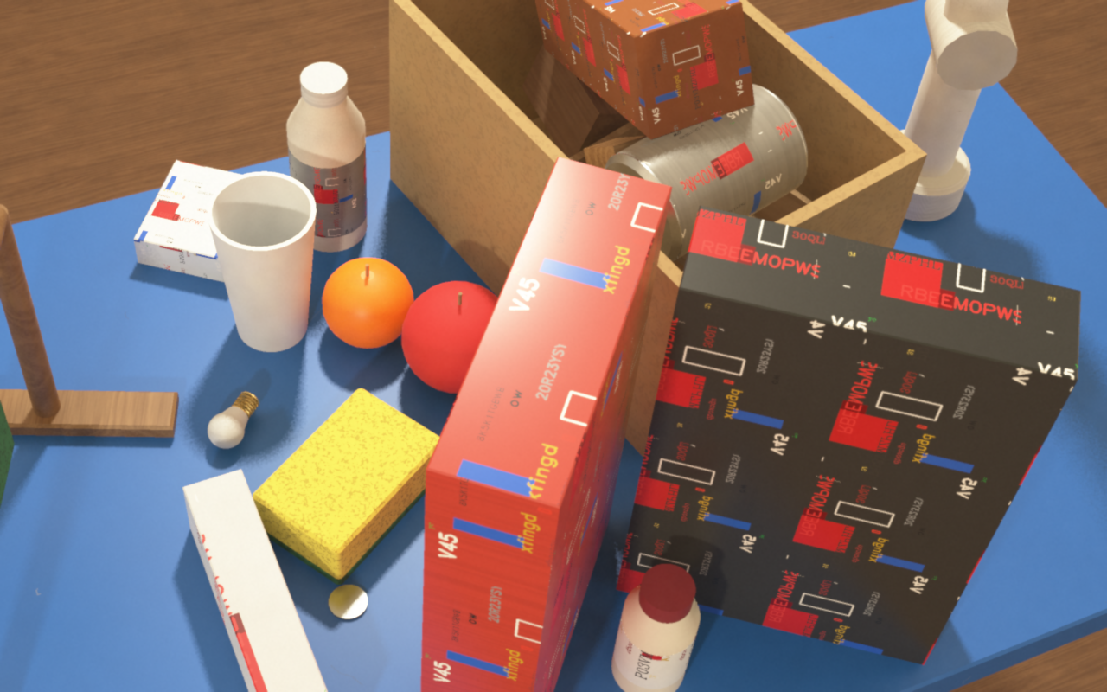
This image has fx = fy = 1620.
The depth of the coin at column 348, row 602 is 97 centimeters.
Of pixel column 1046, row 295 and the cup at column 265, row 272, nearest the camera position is pixel column 1046, row 295.
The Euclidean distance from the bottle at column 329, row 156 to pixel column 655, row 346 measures 26 centimeters.
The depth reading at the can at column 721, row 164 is 97 centimeters.
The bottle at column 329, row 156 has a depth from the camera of 107 centimeters.
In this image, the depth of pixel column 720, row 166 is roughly 97 centimeters.
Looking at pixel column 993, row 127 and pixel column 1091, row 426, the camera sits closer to pixel column 1091, row 426.
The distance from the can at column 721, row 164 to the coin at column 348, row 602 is 34 centimeters.
